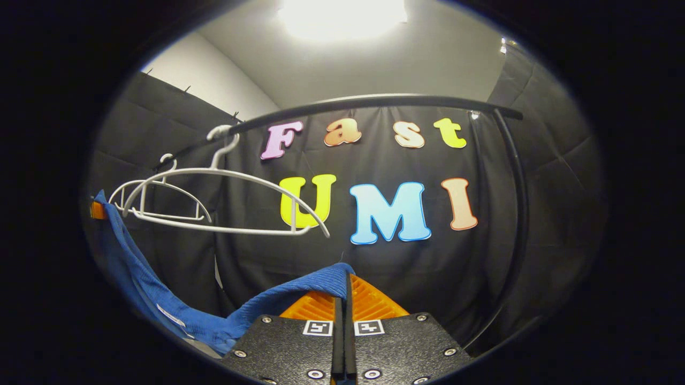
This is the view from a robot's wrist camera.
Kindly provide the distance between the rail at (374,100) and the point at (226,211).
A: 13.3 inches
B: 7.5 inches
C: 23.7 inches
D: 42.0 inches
D
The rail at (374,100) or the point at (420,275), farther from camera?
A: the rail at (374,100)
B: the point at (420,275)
B
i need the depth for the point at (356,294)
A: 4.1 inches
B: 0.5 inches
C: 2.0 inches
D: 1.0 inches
A
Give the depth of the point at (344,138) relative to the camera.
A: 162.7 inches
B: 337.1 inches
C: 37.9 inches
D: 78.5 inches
C
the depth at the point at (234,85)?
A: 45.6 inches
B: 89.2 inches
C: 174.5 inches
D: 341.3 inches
A
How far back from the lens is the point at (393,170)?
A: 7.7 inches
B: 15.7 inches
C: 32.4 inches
C
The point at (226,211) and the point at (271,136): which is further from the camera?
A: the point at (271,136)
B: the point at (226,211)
A
